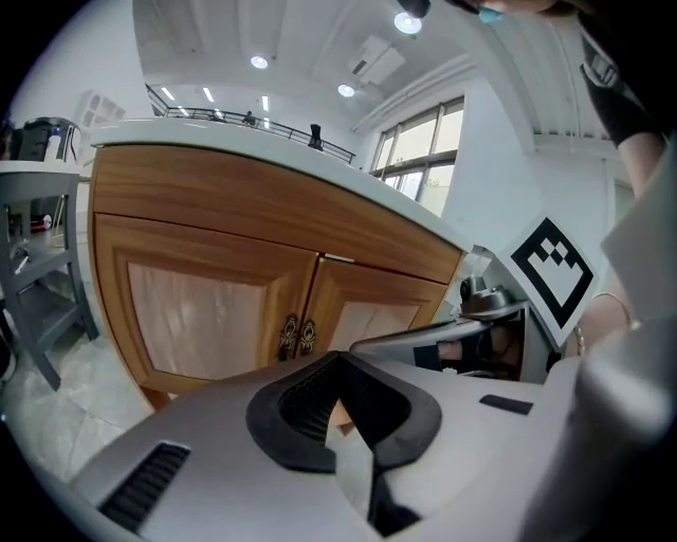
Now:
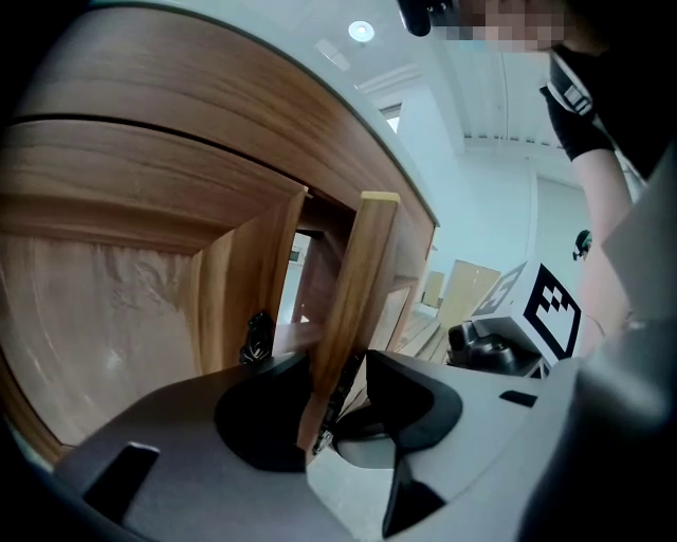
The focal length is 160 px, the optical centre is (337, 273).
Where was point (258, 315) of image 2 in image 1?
[292, 316]
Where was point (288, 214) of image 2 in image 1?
[308, 270]
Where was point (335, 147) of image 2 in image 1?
[338, 224]
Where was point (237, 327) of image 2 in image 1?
[281, 320]
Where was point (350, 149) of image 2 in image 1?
[350, 221]
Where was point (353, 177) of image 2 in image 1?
[354, 239]
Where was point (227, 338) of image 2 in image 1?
[275, 325]
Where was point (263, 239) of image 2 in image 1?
[296, 282]
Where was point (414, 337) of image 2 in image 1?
hidden
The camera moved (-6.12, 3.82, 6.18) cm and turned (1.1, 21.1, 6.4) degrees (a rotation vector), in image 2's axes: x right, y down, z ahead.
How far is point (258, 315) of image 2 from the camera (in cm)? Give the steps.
Match in image 1: (292, 316)
Lens distortion: small
Corrected for the turn = (292, 316) rotated by (-1.1, -21.1, -6.4) degrees = (224, 338)
Disparity in x = 224 - 258 = -34 px
Pixels from centre = 224 - 337 = -113 px
Depth = (focal length * move right - pixels from centre * move ahead) / disparity = (160 * (-6.12) - (-113) * 6.18) / (-34) = (-979.2 - (-698.34)) / (-34) = -280.86 / (-34) = 8.3 cm
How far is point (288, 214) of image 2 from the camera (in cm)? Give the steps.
Match in image 1: (308, 270)
Lens distortion: small
Corrected for the turn = (308, 270) rotated by (-1.1, -21.1, -6.4) degrees = (240, 280)
Disparity in y = 280 - 214 = 66 px
Pixels from centre = 280 - 273 = 7 px
Depth = (focal length * move down - pixels from centre * move ahead) / disparity = (160 * 3.82 - 7 * 6.18) / 66 = (611.2 - 43.26) / 66 = 567.94 / 66 = 8.6 cm
